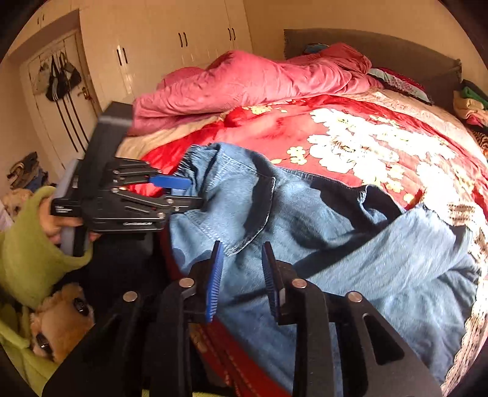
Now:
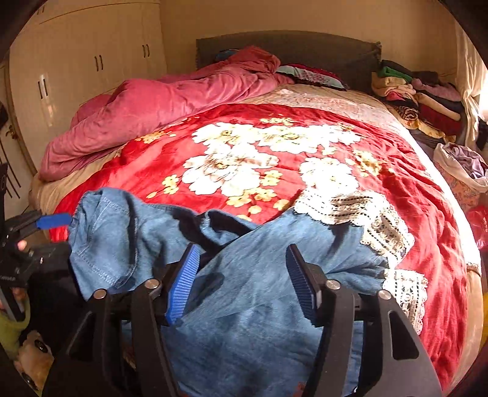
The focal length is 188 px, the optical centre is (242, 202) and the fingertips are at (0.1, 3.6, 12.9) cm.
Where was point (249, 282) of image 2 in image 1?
[407, 263]
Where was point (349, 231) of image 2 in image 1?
[466, 233]
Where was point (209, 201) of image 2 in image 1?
[344, 179]
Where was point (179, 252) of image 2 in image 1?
[330, 222]
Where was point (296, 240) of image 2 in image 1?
[436, 231]
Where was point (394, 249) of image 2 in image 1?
[485, 262]
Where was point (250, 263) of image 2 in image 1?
[411, 243]
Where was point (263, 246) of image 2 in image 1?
[417, 229]
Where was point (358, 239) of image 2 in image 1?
[470, 243]
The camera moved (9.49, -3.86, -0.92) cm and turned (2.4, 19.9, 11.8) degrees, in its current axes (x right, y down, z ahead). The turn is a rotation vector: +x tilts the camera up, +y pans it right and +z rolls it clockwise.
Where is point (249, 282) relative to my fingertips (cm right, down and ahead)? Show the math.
Match in image 1: (407, 263)
Lens distortion: too large to triangulate
Depth by eye ≈ 15.8 cm
Right of the camera ≈ 0.6 cm
Down from the camera ≈ 7.2 cm
From the fingertips = (right, down, depth) - fingertips = (0.6, 7.2, 15.8) - (0.1, 3.6, 12.9) = (0.5, 3.6, 2.9) cm
Between the fingers? no
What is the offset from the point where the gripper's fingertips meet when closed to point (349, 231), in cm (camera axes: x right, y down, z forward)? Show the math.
Match in image 1: (466, 233)
Lens distortion: too large to triangulate
Depth by eye ≈ 17.8 cm
Right of the camera ≈ 11.6 cm
Down from the camera ≈ 3.1 cm
From the fingertips = (right, down, depth) - fingertips = (11.6, 3.1, 17.8) - (0.1, 3.6, 12.9) = (11.5, -0.5, 4.9) cm
Between the fingers? no
